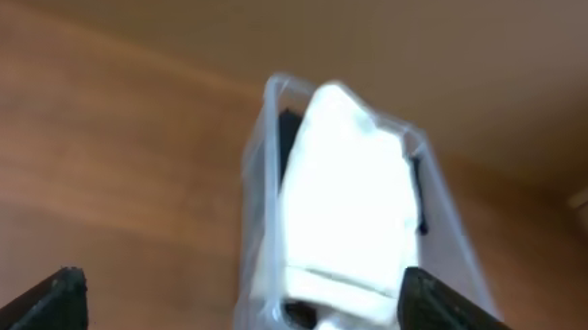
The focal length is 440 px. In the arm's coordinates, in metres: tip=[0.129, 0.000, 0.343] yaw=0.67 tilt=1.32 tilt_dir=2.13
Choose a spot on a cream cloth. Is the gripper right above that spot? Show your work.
Cream cloth: at (345, 201)
Going straight down, the gripper lands: below the picture
Offset right in the picture ≈ 0.226 m
Offset up in the picture ≈ 0.276 m
Picture right, in the arm's axes = (cos(yaw), sin(yaw)) = (cos(0.67), sin(0.67)) = (0.784, 0.621)
Picture up, in the arm's axes = (-sin(yaw), cos(yaw)) = (-0.621, 0.784)
Move = offset right × picture right + offset up × picture up = 0.226 × (0.784, 0.621) + 0.276 × (-0.621, 0.784) = (0.006, 0.357) m
New position = tip + move = (0.129, 0.000) + (0.006, 0.357) = (0.135, 0.357) m
Length of the move = √(0.006² + 0.357²) = 0.357 m
Lined up (within 0.02 m)? 0.357 ≥ 0.02, so no
